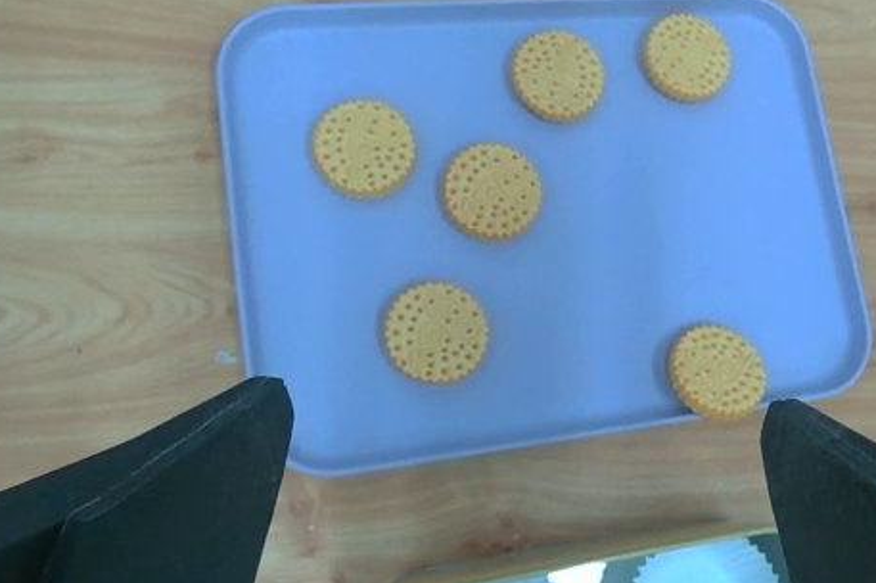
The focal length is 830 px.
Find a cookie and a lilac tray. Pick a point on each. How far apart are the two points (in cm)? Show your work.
Cookie: pixel (554, 60), depth ≈ 42.1 cm
Lilac tray: pixel (689, 233), depth ≈ 42.5 cm
Offset across the image ≈ 11.1 cm
Depth offset = 42.5 - 42.1 = 0.4 cm
Straight-line distance = √(offset across the image² + depth offset²) = √(11.1² + 0.4²) = 11.1 cm
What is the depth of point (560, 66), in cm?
42.1
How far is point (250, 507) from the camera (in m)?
0.131
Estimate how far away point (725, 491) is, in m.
0.408
